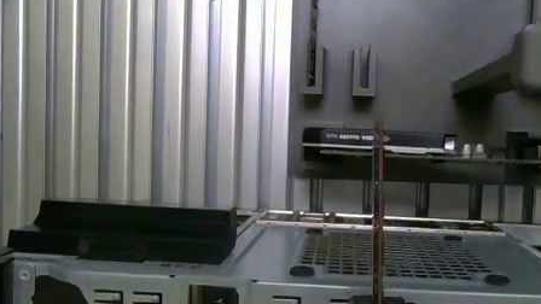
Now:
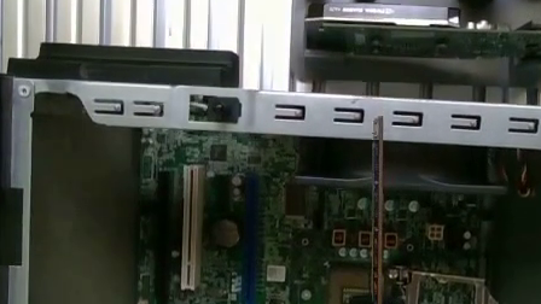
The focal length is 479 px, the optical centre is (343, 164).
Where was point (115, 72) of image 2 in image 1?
[114, 245]
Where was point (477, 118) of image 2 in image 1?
out of view
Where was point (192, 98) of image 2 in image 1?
[191, 288]
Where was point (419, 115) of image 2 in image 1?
out of view
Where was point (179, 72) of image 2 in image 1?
[176, 245]
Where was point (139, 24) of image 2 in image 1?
[137, 123]
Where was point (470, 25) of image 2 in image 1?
[466, 150]
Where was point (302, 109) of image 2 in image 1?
[298, 299]
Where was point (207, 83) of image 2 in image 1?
[204, 261]
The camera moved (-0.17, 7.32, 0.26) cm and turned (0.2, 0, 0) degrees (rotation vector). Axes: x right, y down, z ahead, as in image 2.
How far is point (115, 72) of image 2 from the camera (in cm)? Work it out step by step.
Same point in image 1: (114, 245)
Lens distortion: small
With the camera's turn undone = (114, 245) rotated by (-0.2, 0, 0) degrees = (114, 247)
Parallax in y = 247 − 72 = 175 px
Pixels from centre = 247 − 164 = 83 px
Depth = (focal length × move down − pixels from centre × move ahead) ÷ parallax = (479 × 7.32 − 83 × 0.26) ÷ 175 = (3506.28 − 21.58) ÷ 175 = 3484.7 ÷ 175 = 19.9 cm
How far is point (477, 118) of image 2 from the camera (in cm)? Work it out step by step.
Same point in image 1: out of view, so can't triangulate
Estimated depth ≈ 18.0 cm
